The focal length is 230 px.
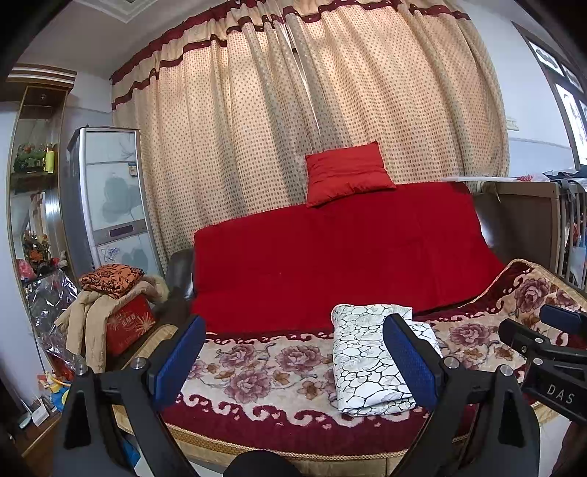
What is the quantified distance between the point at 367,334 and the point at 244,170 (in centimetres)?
104.9

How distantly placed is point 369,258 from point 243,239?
0.571 meters

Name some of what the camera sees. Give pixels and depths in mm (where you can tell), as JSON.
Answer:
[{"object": "flowered sofa blanket", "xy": [257, 371], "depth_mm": 555}, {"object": "red cover", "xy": [341, 257], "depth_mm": 866}, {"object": "tall air conditioner", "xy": [106, 198], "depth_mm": 994}, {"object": "wooden cabinet", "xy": [528, 217]}, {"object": "red cushion", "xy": [345, 173], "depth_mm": 980}, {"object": "red box", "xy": [130, 324], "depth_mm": 705}]

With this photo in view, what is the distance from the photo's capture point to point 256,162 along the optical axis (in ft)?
3.821

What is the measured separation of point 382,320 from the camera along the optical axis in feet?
1.675

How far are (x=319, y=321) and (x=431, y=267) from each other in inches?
18.30

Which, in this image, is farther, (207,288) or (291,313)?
(207,288)

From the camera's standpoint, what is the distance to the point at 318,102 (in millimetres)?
1056

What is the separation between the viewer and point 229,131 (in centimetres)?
113.8

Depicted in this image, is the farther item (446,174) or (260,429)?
(446,174)

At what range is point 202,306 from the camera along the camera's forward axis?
0.960 metres

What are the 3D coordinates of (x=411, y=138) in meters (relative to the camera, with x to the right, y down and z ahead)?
(0.629, -0.589, 0.960)

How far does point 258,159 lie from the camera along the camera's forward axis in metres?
1.159

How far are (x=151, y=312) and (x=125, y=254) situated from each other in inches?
20.30

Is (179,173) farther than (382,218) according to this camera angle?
Yes

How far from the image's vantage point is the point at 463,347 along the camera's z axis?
1.355 feet

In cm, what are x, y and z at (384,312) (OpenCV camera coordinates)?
(24.0, 16.3, 53.6)

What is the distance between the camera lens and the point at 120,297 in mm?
665
